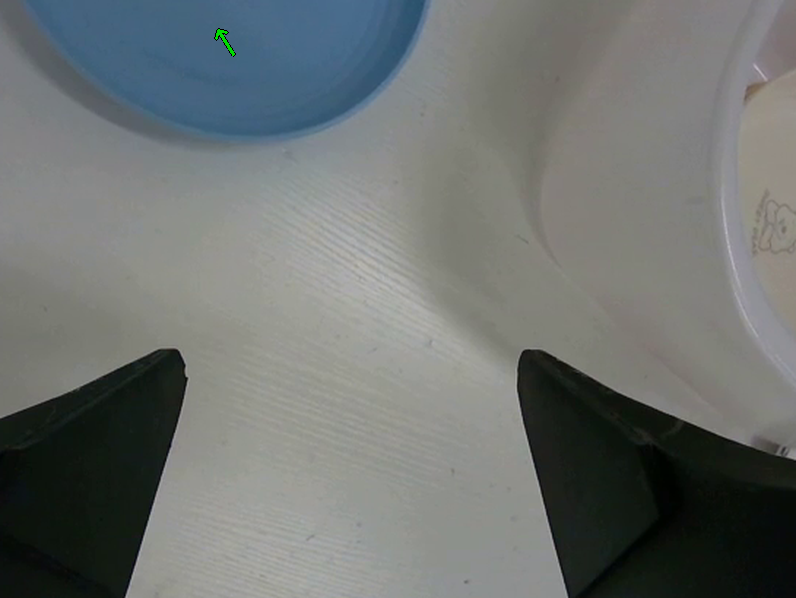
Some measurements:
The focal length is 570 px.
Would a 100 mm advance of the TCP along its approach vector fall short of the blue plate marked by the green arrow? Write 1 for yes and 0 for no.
1
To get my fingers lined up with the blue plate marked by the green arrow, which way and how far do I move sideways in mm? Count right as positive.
-72
